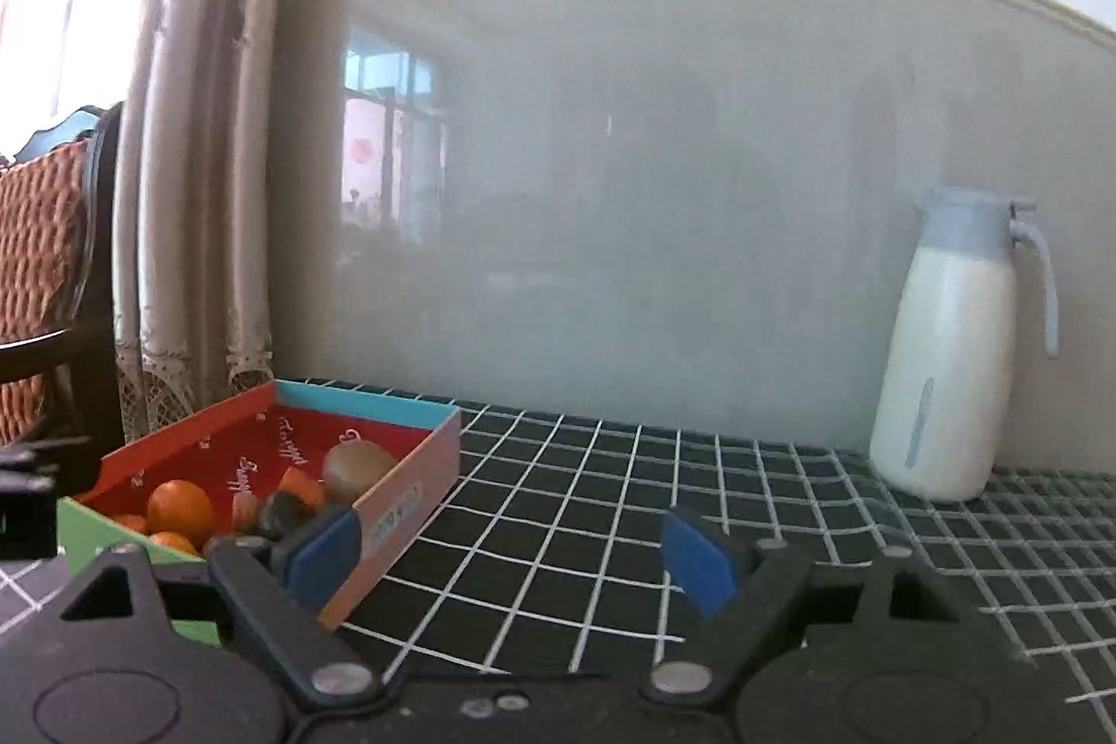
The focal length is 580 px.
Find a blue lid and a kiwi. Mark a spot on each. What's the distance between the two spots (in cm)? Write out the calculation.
Blue lid: pixel (967, 224), depth ≈ 35.0 cm
Kiwi: pixel (357, 468), depth ≈ 34.3 cm
Gap in the image plane ≈ 49.9 cm
Depth gap = 35.0 - 34.3 = 0.7 cm
Total distance = sqrt(gap in the image plane^2 + depth gap^2) = sqrt(49.9^2 + 0.7^2) = 49.9 cm
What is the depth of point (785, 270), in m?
0.513
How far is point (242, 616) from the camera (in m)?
0.067
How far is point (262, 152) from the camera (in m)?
0.613
